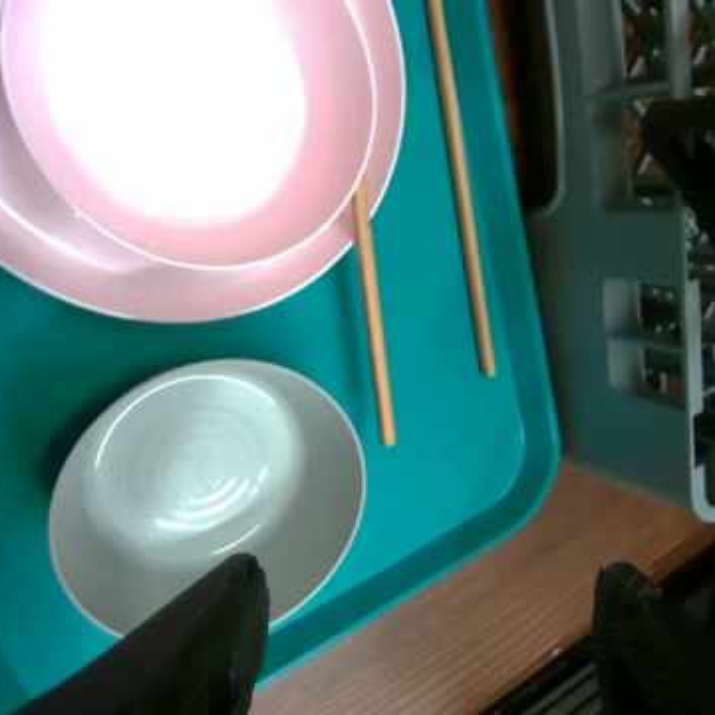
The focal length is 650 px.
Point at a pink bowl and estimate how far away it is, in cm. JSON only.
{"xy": [189, 102], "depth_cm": 25.0}
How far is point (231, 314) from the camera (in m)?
0.259
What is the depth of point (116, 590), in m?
0.253
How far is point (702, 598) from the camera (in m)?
0.473
